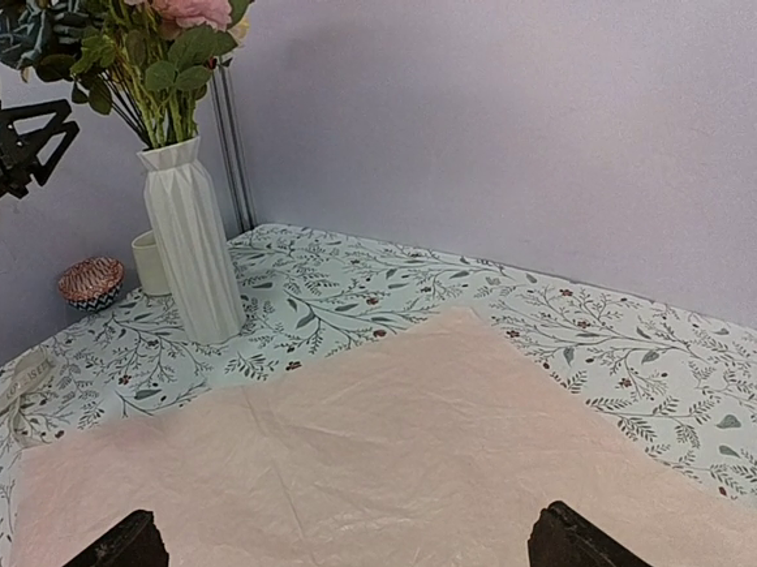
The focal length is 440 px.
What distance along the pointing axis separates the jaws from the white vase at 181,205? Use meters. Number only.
0.382
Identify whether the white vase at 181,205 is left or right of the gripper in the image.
left
